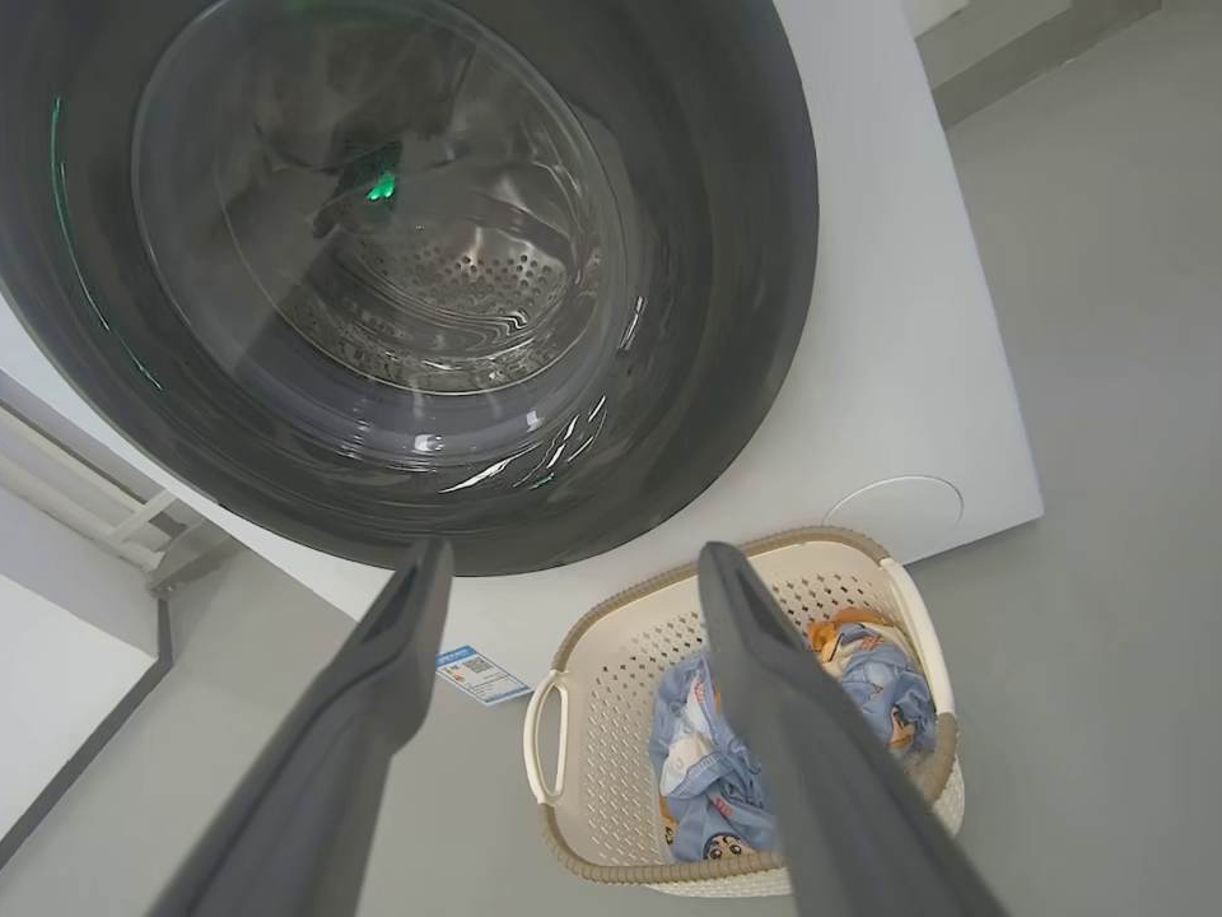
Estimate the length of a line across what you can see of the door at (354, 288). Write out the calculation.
Physical span ≈ 47.4 cm
Opposite edges: (1, 288), (811, 288)
Span in pixels = 811 − 1 = 810 px
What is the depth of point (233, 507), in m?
0.500
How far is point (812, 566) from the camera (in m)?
0.507
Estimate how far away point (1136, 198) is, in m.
0.678
